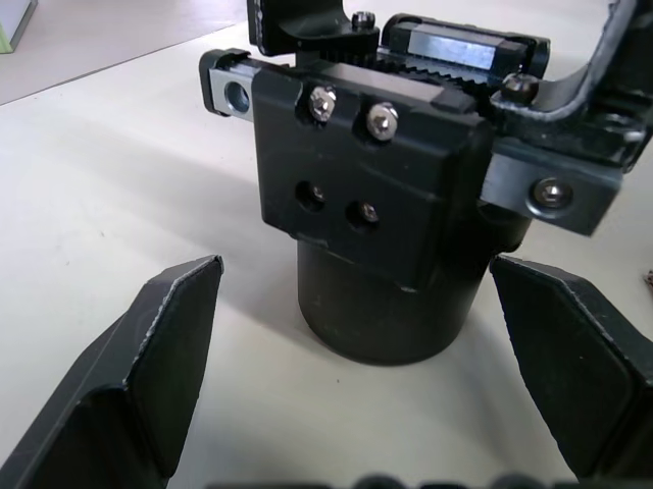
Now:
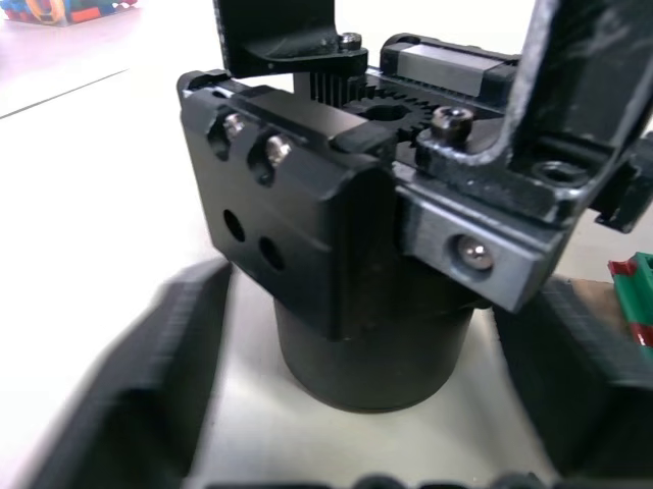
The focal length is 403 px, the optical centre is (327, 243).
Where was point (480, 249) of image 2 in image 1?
moved
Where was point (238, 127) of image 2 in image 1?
moved
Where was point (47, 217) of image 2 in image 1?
[140, 191]
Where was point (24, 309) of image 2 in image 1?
[145, 276]
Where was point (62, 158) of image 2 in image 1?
[138, 135]
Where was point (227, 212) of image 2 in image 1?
on the gripper
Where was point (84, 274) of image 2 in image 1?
[193, 246]
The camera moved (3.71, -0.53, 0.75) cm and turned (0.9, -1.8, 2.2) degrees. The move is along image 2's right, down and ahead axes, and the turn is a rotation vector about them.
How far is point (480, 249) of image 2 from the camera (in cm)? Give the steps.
Match in image 1: it moved, so can't triangulate
Depth ≈ 5.2 cm
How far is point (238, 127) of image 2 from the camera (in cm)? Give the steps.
Match in image 1: it moved, so can't triangulate
Depth ≈ 6.0 cm
